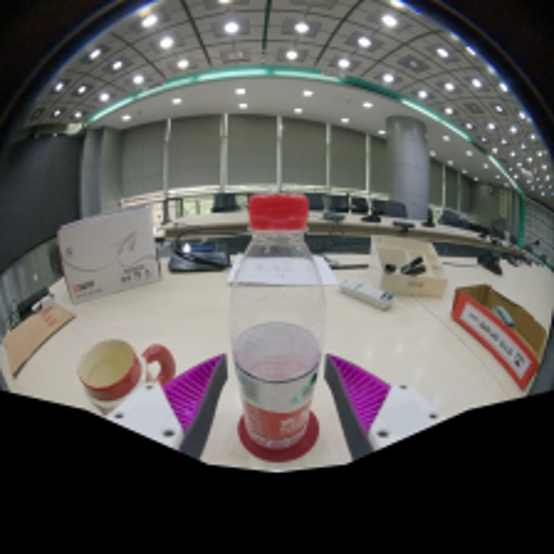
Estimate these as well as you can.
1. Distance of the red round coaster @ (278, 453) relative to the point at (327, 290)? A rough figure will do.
0.41 m.
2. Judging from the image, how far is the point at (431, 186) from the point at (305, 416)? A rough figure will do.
8.47 m.
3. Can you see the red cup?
Yep.
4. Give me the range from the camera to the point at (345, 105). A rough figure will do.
3.24 m.
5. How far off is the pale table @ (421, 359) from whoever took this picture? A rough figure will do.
0.28 m.
